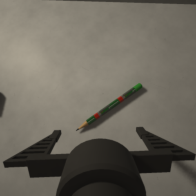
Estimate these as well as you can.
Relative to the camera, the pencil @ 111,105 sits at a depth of 20.6 centimeters.
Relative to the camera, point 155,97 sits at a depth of 21.2 centimeters.
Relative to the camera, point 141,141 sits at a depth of 19.6 centimeters.
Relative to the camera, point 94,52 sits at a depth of 24.8 centimeters.
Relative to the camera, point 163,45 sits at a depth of 23.5 centimeters.
